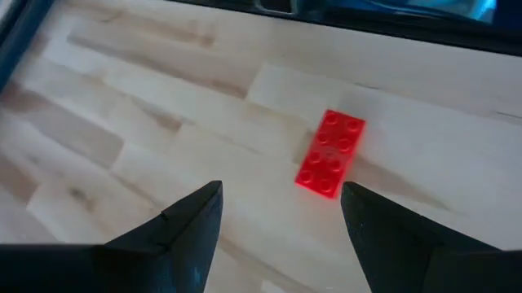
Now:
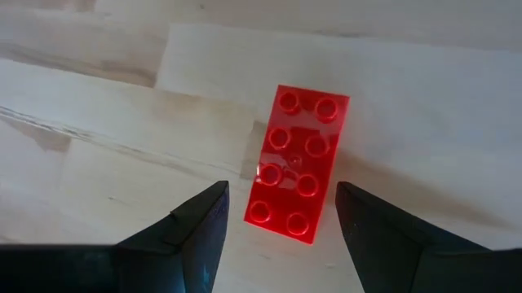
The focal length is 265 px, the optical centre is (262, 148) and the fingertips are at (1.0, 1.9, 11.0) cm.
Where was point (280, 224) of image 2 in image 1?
[316, 185]
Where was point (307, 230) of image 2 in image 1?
[330, 190]
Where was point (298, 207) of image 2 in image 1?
[328, 176]
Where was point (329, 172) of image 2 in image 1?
[348, 160]
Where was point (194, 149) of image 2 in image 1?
[264, 141]
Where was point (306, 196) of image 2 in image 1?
[334, 170]
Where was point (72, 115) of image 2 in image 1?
[186, 109]
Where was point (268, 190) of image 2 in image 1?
[312, 165]
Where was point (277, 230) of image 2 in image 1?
[314, 189]
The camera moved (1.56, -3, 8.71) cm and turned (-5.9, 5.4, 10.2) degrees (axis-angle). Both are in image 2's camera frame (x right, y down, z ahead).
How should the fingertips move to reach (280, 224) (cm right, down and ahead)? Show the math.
Same point in image 1: (316, 185)
Lens distortion: small
Without the rotation = (316, 185) rotated by (5.9, -5.4, -10.2) degrees = (293, 150)
Parallax in y = 150 − 224 = -74 px
Pixels from centre = 150 − 148 = 2 px
Depth = (focal length × move down − pixels from centre × move ahead) ÷ parallax = (265 × (-3) − 2 × 8.71) ÷ (-74) = (-795 − 17.42) ÷ (-74) = -812.42 ÷ (-74) = 11.0 cm
Right of the camera = (x − centre x) × depth ÷ focal length = (280 − 262) × 11.0 ÷ 265 = 0.7 cm
Down from the camera = (y − centre y) × depth ÷ focal length = (224 − 148) × 11.0 ÷ 265 = 3.2 cm
From the fingertips = (right, down, depth) − fingertips = (0.7, 3.2, 11.0) − (1.0, 1.9, 11.0) = (-0.3, 1.3, 0.0) cm
If I closed now, would that point be between the fingertips? maybe
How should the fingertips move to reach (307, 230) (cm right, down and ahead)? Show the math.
Same point in image 1: (330, 190)
Lens distortion: small
Without the rotation = (330, 190) rotated by (5.9, -5.4, -10.2) degrees = (307, 152)
Parallax in y = 152 − 230 = -78 px
Pixels from centre = 152 − 148 = 4 px
Depth = (focal length × move down − pixels from centre × move ahead) ÷ parallax = (265 × (-3) − 4 × 8.71) ÷ (-78) = (-795 − 34.84) ÷ (-78) = -829.84 ÷ (-78) = 10.6 cm
Right of the camera = (x − centre x) × depth ÷ focal length = (307 − 262) × 10.6 ÷ 265 = 1.8 cm
Down from the camera = (y − centre y) × depth ÷ focal length = (230 − 148) × 10.6 ÷ 265 = 3.3 cm
From the fingertips = (right, down, depth) − fingertips = (1.8, 3.3, 10.6) − (1.0, 1.9, 11.0) = (0.8, 1.4, -0.4) cm
If I closed now, would that point be between the fingertips? maybe
